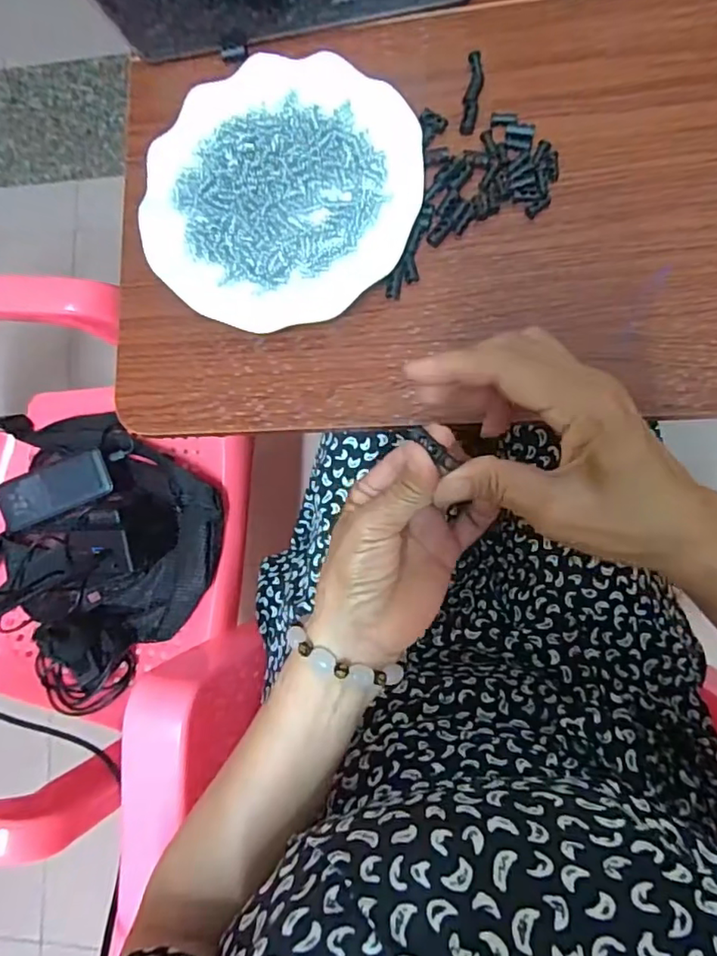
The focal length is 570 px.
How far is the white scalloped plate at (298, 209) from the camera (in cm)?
38.4
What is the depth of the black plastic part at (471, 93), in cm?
38.1
